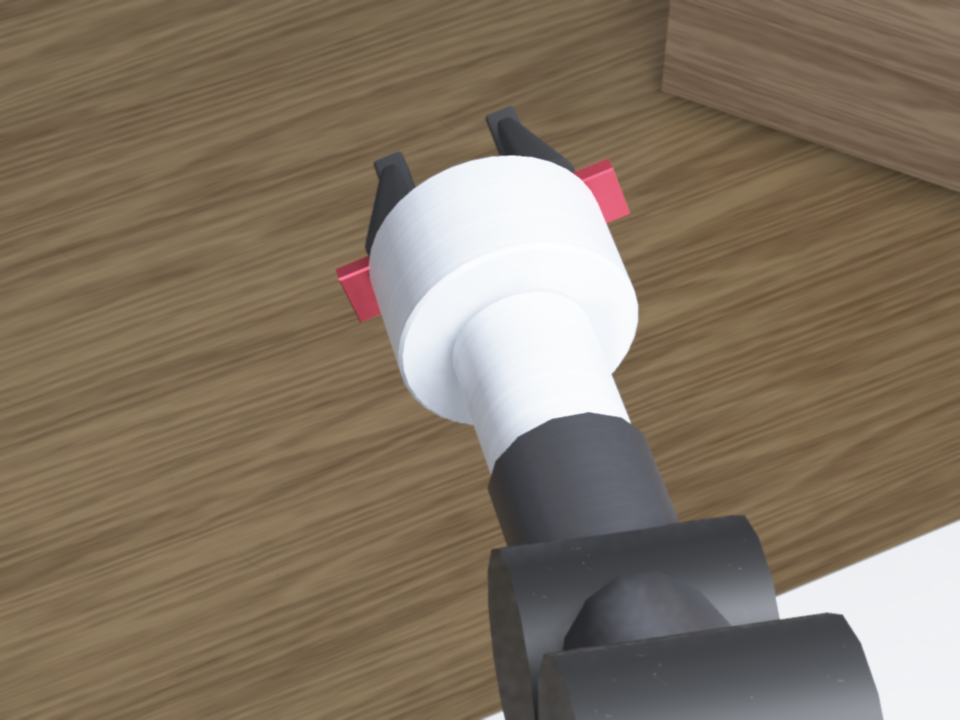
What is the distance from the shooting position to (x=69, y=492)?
244.3 centimetres

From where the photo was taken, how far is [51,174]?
8.795 feet

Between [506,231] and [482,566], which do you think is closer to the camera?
[506,231]

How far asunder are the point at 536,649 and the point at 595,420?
0.093 m

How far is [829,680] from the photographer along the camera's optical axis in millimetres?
717

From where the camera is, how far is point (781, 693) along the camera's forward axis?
0.714 metres

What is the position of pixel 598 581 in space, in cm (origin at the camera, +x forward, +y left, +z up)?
(84.6, -3.3, -6.2)

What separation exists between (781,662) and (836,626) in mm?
21

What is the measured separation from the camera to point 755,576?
0.848 metres

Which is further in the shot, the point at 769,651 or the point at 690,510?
the point at 690,510

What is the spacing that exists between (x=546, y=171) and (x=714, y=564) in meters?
0.171

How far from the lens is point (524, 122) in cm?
274.1

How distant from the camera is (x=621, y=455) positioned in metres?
0.894

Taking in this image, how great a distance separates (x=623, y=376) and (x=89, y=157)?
528mm

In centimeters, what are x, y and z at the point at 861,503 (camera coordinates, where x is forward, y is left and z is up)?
(245.8, -30.9, -11.6)

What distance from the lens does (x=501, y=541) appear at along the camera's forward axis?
2422mm

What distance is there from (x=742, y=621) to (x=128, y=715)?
4.952 ft

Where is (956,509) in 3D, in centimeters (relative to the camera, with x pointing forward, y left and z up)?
(245.7, -38.5, -12.1)

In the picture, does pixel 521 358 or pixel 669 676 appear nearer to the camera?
pixel 669 676

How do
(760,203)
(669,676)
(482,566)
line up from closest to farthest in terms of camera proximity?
1. (669,676)
2. (482,566)
3. (760,203)

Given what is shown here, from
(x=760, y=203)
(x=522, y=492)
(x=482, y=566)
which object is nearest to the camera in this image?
(x=522, y=492)

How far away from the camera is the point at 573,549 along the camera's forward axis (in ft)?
2.813

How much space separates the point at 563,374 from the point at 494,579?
0.076 meters
